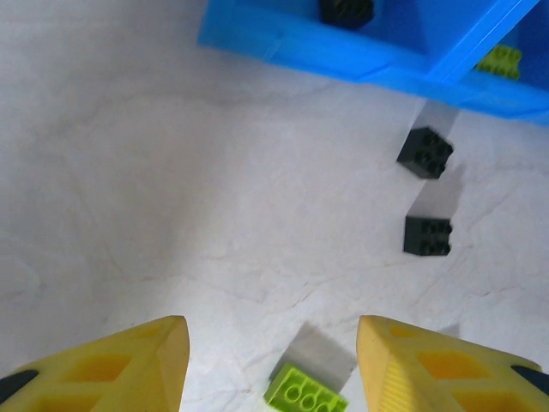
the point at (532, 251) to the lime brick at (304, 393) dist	279 mm
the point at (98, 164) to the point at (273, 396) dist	196 mm
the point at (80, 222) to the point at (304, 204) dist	150 mm
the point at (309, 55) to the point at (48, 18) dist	153 mm
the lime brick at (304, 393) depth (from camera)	251 mm
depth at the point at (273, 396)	238 mm
